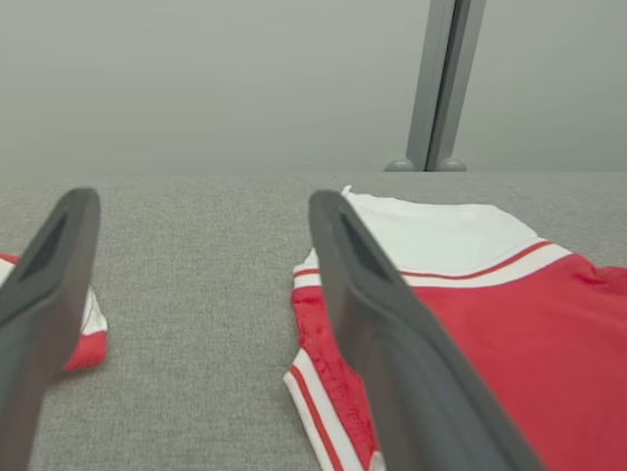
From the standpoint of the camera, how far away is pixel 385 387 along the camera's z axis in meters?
0.08

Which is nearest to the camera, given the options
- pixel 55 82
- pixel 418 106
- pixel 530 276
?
pixel 530 276

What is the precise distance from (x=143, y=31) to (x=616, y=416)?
587mm

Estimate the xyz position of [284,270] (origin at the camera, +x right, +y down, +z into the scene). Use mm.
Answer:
(-17, 20, 326)

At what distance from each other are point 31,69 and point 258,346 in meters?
0.55

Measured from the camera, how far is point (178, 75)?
0.66 metres

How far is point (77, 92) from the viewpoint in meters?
0.65

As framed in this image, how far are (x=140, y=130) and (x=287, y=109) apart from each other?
0.20 meters

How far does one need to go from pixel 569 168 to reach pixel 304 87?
38.9 cm

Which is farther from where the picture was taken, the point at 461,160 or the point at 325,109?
the point at 461,160

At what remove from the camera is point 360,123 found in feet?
2.39

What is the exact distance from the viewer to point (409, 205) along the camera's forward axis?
0.40 m

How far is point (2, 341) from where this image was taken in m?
0.07

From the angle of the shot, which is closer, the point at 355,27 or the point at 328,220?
the point at 328,220

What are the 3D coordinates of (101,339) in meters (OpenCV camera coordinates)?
(-0.100, 0.050, 0.253)

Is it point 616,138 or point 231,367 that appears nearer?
point 231,367

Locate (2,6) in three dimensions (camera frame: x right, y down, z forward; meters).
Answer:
(-0.371, -0.274, 0.578)

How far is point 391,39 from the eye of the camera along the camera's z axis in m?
0.67

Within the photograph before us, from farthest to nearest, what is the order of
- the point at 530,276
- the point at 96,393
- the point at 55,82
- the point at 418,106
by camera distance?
the point at 418,106
the point at 55,82
the point at 530,276
the point at 96,393

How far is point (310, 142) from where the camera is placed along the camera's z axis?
0.73 meters

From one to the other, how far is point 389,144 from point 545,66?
0.700 feet

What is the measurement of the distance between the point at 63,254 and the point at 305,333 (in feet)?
0.67

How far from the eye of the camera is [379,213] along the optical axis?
0.38 meters
